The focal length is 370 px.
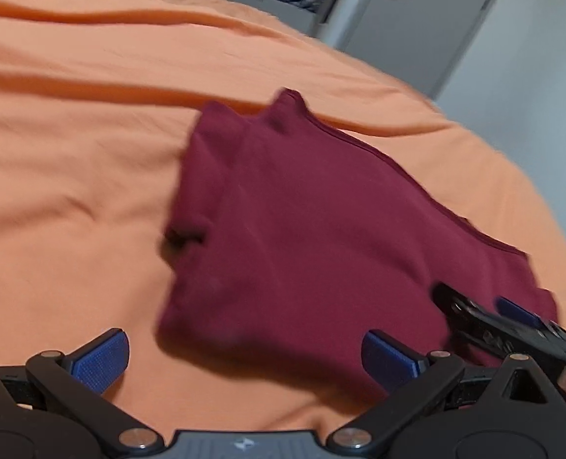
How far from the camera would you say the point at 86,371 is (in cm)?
9.5

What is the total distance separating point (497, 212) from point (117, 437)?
2.019 ft

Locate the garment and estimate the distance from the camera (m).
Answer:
(316,238), 0.251 m

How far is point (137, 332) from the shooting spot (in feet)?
0.522

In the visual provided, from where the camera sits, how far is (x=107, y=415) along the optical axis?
2.51 inches

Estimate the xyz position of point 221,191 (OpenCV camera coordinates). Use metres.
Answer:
(-0.041, -0.026, 0.241)

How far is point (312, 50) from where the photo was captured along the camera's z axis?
0.687 meters

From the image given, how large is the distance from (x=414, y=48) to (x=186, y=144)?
2774 millimetres

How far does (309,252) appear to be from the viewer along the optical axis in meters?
0.237

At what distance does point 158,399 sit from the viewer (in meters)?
0.140

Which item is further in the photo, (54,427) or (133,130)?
(133,130)

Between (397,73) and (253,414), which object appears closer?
(253,414)

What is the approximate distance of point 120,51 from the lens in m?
0.367

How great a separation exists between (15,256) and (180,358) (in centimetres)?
9.9

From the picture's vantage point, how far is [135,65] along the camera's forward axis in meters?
0.354

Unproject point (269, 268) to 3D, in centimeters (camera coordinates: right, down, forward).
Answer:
(-0.8, 2.3, 20.9)

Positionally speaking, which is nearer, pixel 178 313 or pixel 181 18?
pixel 178 313

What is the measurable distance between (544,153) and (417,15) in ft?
4.521
